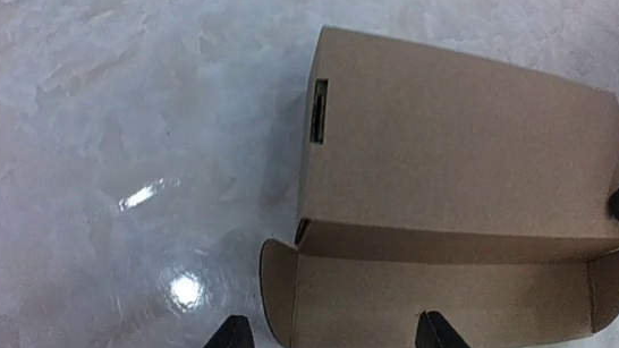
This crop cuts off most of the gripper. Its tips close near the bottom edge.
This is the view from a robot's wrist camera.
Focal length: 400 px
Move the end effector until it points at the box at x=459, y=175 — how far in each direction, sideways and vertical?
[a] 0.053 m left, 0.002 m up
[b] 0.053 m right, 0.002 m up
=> [b] 0.053 m right, 0.002 m up
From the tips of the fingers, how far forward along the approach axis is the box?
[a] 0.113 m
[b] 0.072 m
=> [b] 0.072 m
